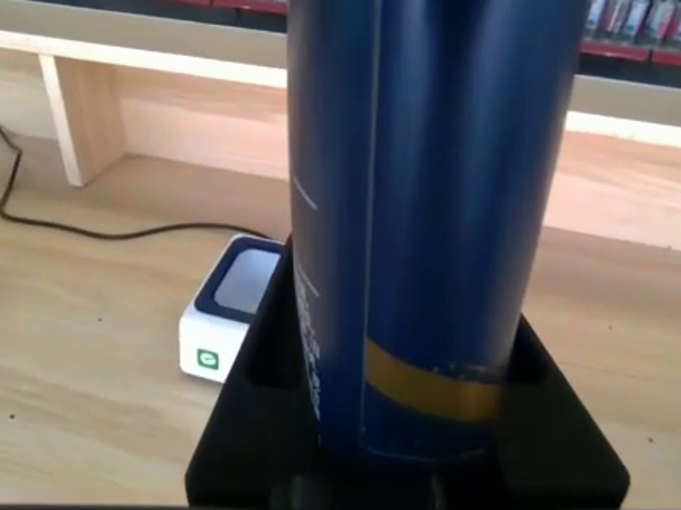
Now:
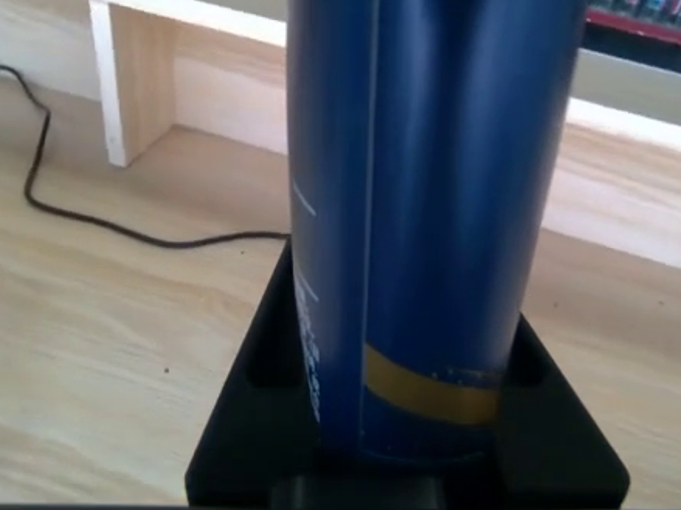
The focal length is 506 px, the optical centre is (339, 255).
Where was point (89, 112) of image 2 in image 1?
[56, 149]
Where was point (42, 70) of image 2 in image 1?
[18, 121]
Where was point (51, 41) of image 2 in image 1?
[23, 96]
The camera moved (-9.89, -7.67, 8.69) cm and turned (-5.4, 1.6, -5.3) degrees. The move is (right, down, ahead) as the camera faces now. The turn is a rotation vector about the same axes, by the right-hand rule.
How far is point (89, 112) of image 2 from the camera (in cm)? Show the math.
Same point in image 1: (56, 149)
Lens distortion: small
With the camera's turn undone = (56, 149) rotated by (5.4, -1.6, 5.3) degrees = (43, 68)
Parallax in x = 43 - 89 = -46 px
Pixels from centre = 43 - 339 = -296 px
Depth = (focal length × move right - pixels from centre × move ahead) / parallax = (506 × (-9.89) - (-296) × 8.69) / (-46) = (-5004.34 - (-2572.24)) / (-46) = -2432.1 / (-46) = 52.9 cm
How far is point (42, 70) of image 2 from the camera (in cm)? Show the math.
Same point in image 1: (18, 121)
Lens distortion: small
With the camera's turn undone = (18, 121) rotated by (5.4, -1.6, 5.3) degrees = (3, 34)
Parallax in x = 3 - 42 = -39 px
Pixels from centre = 3 - 339 = -336 px
Depth = (focal length × move right - pixels from centre × move ahead) / parallax = (506 × (-9.89) - (-336) × 8.69) / (-39) = (-5004.34 - (-2919.84)) / (-39) = -2084.5 / (-39) = 53.4 cm
